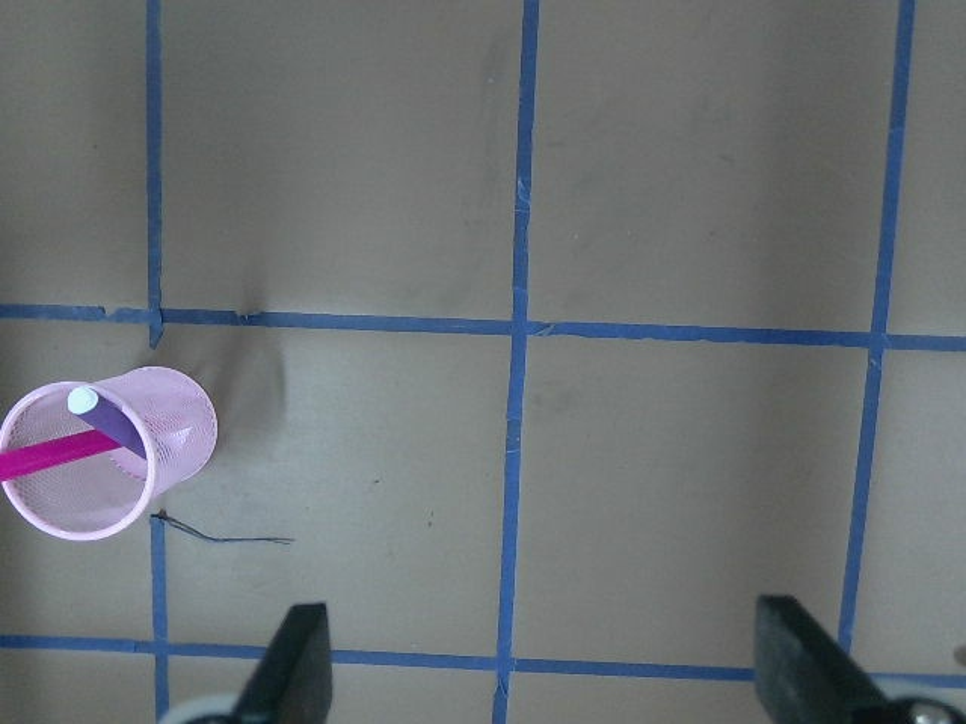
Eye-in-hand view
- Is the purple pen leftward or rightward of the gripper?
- Left.
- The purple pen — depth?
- 364 millimeters.
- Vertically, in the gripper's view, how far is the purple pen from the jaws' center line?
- Up by 13 millimeters.
